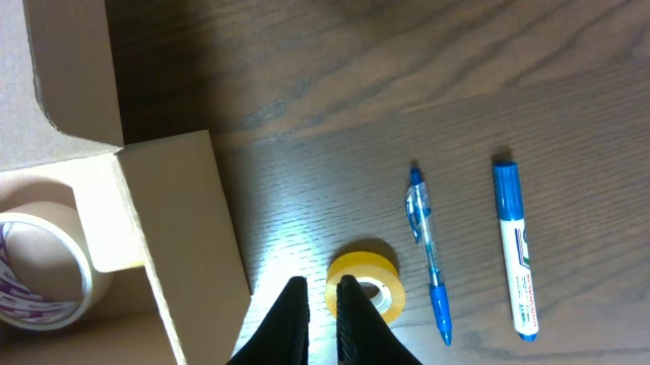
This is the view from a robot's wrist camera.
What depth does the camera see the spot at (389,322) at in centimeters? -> Roughly 25.8 centimetres
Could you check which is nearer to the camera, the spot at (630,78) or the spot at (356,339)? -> The spot at (356,339)
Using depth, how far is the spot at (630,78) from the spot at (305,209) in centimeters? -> Roughly 22.6 centimetres
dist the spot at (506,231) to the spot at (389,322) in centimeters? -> Roughly 11.2 centimetres
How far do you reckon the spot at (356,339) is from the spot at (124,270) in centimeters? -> Roughly 24.9 centimetres
